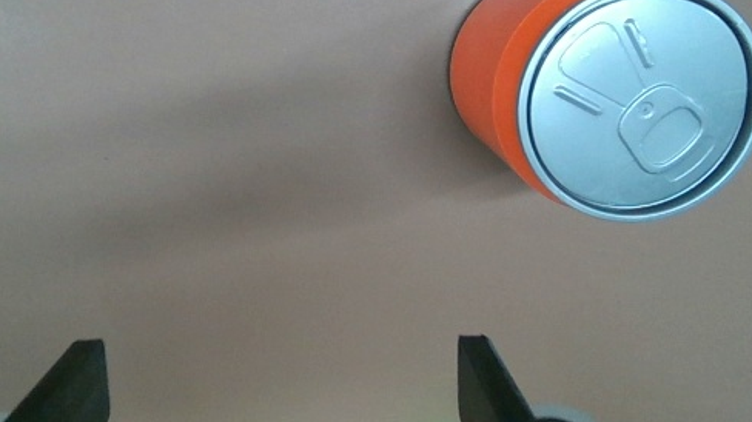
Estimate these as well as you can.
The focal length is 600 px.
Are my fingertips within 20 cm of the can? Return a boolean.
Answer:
False
